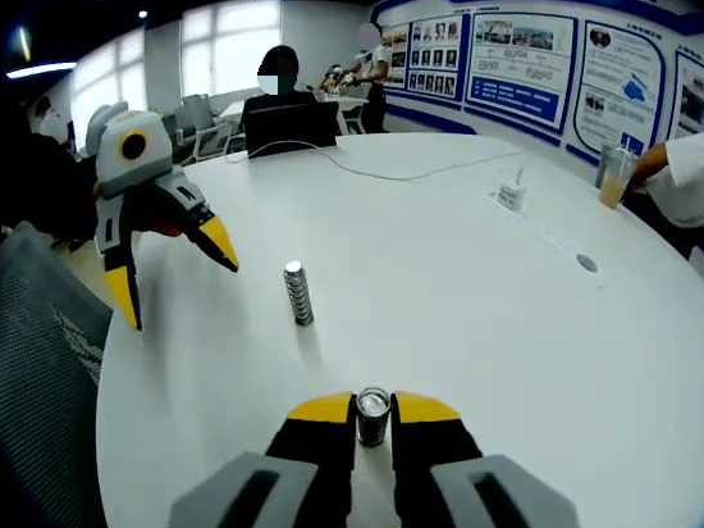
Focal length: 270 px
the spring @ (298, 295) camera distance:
7.6in.
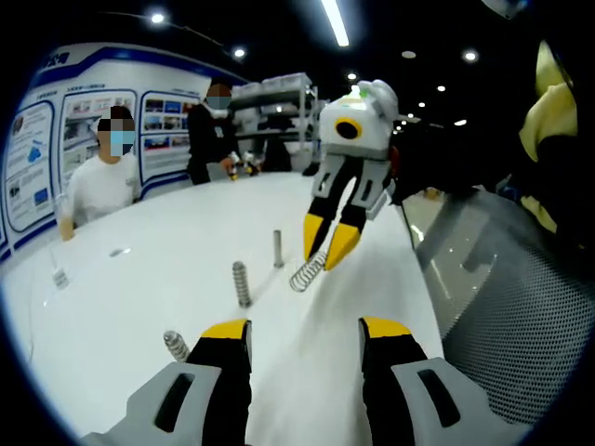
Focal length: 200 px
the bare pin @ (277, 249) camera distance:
11.3in.
